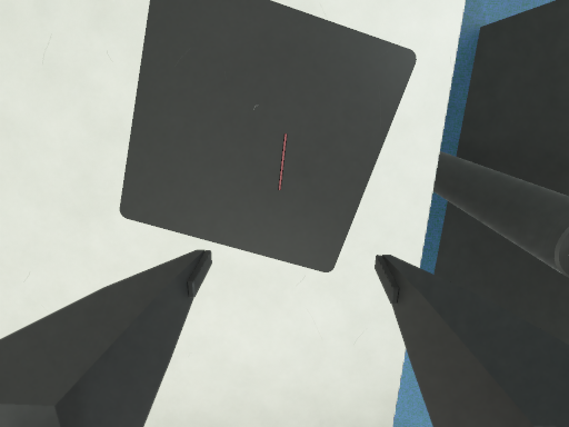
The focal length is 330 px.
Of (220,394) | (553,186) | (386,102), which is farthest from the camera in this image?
(553,186)

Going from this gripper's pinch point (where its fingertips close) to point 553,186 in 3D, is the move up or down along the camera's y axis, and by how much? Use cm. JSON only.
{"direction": "up", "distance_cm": 7.0}

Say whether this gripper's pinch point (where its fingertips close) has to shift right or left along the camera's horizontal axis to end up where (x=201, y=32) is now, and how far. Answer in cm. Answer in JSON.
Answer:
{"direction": "left", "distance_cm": 8.7}

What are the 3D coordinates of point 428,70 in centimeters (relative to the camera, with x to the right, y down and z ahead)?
(15.0, -14.9, 34.6)

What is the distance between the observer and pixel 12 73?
0.35 metres

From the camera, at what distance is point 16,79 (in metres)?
0.35

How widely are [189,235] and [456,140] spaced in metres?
0.86

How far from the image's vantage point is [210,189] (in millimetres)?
388

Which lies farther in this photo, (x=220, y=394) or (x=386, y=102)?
(x=220, y=394)

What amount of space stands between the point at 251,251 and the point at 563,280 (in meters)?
0.58

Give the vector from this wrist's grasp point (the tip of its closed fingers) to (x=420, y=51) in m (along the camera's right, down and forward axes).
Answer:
(0.136, -0.185, 0.202)

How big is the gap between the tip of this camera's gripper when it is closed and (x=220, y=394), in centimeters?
44.5

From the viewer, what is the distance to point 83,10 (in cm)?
32.8

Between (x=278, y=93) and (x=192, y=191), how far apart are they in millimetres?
148

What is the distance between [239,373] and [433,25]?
49.4 cm

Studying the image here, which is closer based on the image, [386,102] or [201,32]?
[201,32]

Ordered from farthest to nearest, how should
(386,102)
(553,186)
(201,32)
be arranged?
1. (553,186)
2. (386,102)
3. (201,32)

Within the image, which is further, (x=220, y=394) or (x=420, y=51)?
(x=220, y=394)

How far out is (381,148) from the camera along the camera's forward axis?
1.222 ft

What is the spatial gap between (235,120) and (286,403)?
1.358ft

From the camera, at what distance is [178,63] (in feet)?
1.13

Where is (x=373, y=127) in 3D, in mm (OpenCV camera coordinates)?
(98, -95, 365)

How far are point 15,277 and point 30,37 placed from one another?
291 millimetres

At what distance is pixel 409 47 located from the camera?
0.34m

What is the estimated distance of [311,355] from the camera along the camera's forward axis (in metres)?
0.47

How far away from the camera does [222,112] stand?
360 millimetres

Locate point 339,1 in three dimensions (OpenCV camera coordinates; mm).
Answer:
(54, -208, 325)
